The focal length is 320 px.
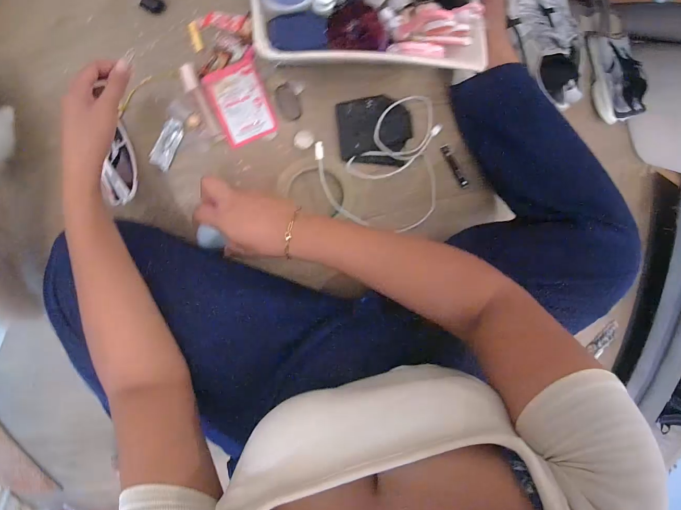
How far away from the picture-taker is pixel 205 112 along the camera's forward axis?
34.0 cm

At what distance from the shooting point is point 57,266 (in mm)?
239

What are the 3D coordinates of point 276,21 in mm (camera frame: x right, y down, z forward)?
(-64, -245, 265)

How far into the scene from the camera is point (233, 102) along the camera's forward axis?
34.8 cm

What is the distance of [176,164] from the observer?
1.160 ft

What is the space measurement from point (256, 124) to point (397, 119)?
192 mm

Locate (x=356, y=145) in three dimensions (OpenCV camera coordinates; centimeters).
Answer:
(2.2, -14.8, 41.5)

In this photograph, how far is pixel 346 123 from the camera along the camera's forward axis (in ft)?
1.329

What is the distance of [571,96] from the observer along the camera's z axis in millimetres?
412

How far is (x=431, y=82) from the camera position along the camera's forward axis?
0.438m

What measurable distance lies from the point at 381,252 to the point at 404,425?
16.5 cm

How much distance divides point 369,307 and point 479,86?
0.399 meters

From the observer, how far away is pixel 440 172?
0.475 m

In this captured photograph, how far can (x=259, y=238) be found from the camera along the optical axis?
301 mm

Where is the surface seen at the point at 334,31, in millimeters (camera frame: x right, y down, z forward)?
(-5, -245, 287)
